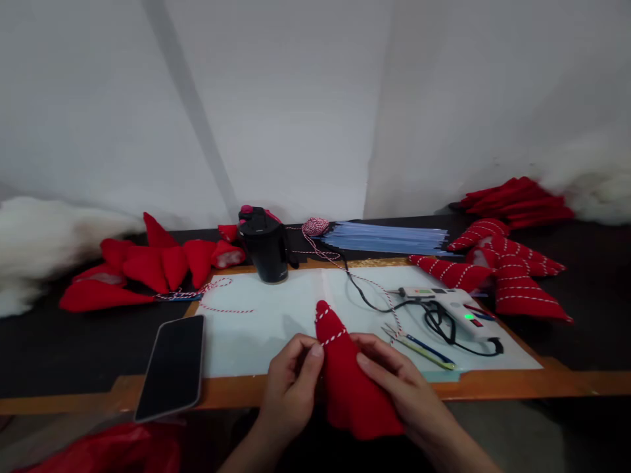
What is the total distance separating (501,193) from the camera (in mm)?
695

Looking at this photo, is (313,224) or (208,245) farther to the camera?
(313,224)

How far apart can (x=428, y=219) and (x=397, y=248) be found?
0.524 metres

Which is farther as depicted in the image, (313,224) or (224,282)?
(313,224)

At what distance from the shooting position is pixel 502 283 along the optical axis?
41.2 cm

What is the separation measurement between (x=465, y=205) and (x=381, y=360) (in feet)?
2.642

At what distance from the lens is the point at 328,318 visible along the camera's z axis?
0.255m

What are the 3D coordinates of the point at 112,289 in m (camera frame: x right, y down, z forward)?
(-0.448, 0.155, 0.419)

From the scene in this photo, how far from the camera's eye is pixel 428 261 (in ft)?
1.590

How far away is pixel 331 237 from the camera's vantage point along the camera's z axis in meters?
0.635

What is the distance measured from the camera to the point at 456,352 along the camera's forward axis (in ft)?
1.073

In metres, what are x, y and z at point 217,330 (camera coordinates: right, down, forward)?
(-0.177, 0.223, 0.358)

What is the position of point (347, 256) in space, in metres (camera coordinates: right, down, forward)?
(0.080, 0.069, 0.557)

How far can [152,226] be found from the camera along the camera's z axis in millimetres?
542

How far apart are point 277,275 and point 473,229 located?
1.753ft

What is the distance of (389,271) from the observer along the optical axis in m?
0.495

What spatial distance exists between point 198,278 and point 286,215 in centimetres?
38.6

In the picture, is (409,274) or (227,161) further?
(227,161)

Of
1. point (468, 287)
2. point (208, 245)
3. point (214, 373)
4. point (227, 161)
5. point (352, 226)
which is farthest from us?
point (352, 226)

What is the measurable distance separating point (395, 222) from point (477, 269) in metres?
0.595

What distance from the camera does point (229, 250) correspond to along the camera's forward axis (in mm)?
518

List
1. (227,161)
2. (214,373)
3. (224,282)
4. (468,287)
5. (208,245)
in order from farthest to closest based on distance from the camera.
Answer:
(227,161)
(208,245)
(224,282)
(468,287)
(214,373)

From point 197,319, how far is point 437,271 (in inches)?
19.46
